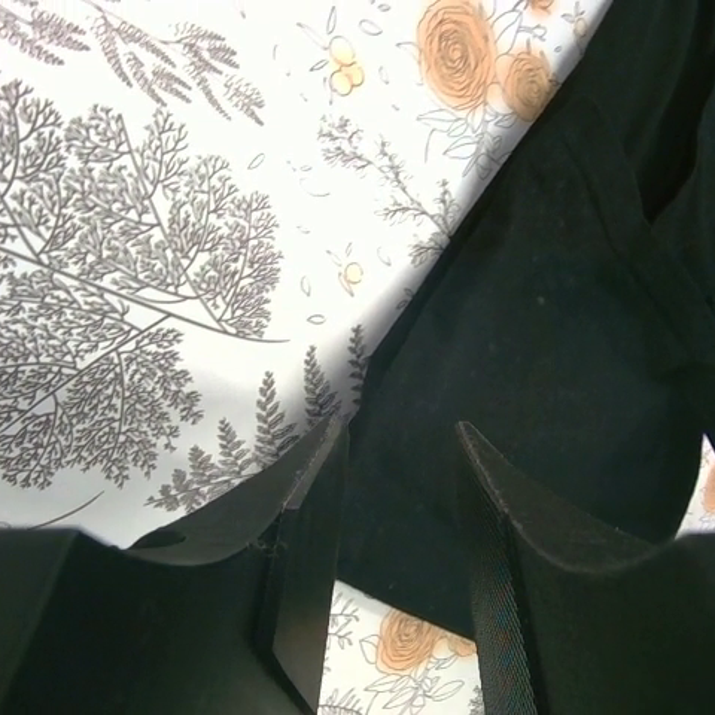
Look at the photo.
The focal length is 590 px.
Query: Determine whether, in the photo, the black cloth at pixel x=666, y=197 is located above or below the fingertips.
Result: The black cloth at pixel x=666, y=197 appears above the fingertips in the photo.
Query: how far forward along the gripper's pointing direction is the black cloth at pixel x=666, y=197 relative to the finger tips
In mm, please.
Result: Around 181 millimeters to go.
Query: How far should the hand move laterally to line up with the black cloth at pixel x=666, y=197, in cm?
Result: Probably 14.0 centimeters right.
